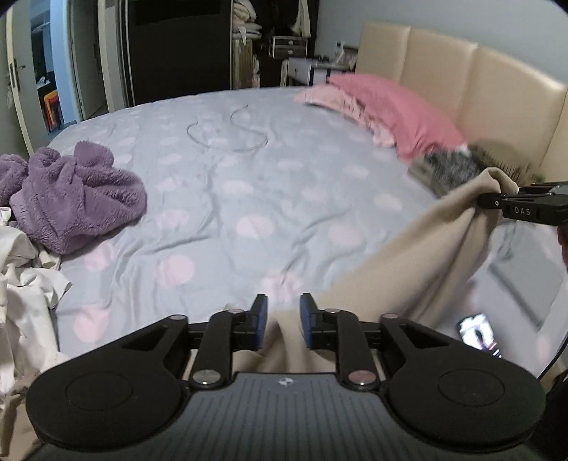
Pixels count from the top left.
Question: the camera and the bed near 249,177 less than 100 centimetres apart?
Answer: Yes

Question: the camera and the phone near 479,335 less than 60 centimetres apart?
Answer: Yes

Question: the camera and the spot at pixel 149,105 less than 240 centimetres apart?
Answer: Yes

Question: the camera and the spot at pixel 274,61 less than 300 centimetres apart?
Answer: Yes

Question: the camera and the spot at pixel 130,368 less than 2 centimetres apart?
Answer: No

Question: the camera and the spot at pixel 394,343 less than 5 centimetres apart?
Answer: No

